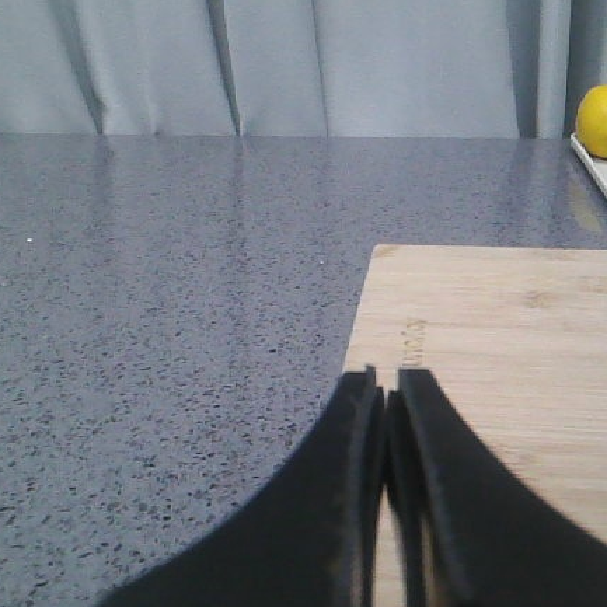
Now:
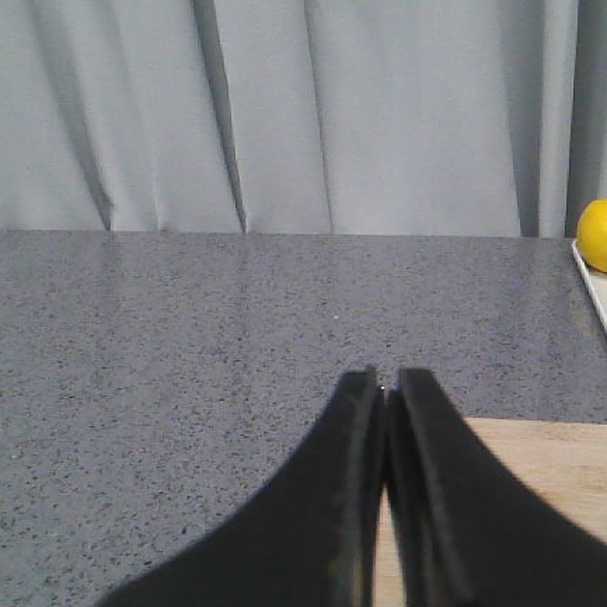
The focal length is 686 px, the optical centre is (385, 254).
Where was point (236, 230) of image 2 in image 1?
[230, 133]
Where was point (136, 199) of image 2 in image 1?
[129, 100]
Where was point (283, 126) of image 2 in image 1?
[278, 20]
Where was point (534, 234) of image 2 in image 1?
[533, 135]
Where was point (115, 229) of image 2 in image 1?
[107, 132]
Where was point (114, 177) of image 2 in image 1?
[106, 76]
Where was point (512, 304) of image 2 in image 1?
[510, 183]
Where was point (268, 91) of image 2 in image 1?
out of view
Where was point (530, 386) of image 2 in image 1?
[529, 236]
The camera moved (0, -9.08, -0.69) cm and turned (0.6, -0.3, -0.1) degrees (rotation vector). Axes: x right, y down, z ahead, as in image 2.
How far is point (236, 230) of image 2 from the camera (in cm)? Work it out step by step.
Match in image 1: (230, 133)
Lens distortion: small
Without the rotation = (230, 133) rotated by (-0.6, 0.3, 0.1) degrees = (234, 140)
Disparity in y = 140 - 230 = -90 px
Pixels from centre = 140 - 254 = -114 px
Depth = (focal length * move down - pixels from centre * move ahead) / disparity = (686 * (-9.08) - (-114) * (-0.69)) / (-90) = (-6228.88 - 78.66) / (-90) = -6307.54 / (-90) = 70.1 cm
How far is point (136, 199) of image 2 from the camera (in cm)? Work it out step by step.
Match in image 1: (129, 100)
Lens distortion: small
Without the rotation = (129, 100) rotated by (-0.6, 0.3, 0.1) degrees = (134, 107)
Disparity in y = 107 - 199 = -92 px
Pixels from centre = 107 - 254 = -147 px
Depth = (focal length * move down - pixels from centre * move ahead) / disparity = (686 * (-9.08) - (-147) * (-0.69)) / (-92) = (-6228.88 - 101.43) / (-92) = -6330.31 / (-92) = 68.8 cm
